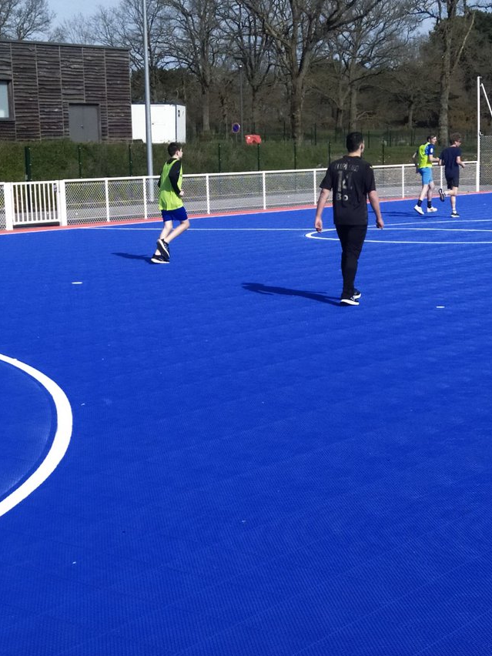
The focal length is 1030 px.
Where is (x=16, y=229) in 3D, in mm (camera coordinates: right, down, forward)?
(-6012, -2567, 27172)

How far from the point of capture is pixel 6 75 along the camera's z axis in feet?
149

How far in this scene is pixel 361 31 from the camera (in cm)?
6908

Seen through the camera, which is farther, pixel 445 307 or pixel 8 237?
pixel 8 237

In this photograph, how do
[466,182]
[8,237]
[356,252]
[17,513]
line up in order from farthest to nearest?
[466,182]
[8,237]
[356,252]
[17,513]

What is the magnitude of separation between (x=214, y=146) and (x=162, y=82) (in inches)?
1331

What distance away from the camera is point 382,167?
3613 cm

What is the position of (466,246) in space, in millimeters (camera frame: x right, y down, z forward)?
(4149, -1543, 19427)

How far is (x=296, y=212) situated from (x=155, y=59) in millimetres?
44993

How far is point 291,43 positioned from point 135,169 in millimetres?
20293

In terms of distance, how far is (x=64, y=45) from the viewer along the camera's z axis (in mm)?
46774

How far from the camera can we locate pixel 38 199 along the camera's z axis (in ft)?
90.4

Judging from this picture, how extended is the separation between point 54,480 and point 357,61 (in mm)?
68780

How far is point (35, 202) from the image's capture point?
2751 cm

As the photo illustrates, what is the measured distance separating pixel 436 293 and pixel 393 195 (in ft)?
78.9

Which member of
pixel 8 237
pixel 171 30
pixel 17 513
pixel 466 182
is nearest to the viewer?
pixel 17 513

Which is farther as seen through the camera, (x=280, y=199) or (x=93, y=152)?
(x=93, y=152)

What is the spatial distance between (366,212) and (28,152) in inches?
1019

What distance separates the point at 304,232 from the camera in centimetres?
2353

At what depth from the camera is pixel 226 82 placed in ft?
250

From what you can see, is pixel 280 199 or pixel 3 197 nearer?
pixel 3 197

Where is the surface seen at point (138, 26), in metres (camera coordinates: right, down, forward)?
(-7.89, -22.22, 76.90)

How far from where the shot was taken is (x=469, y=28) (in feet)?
207
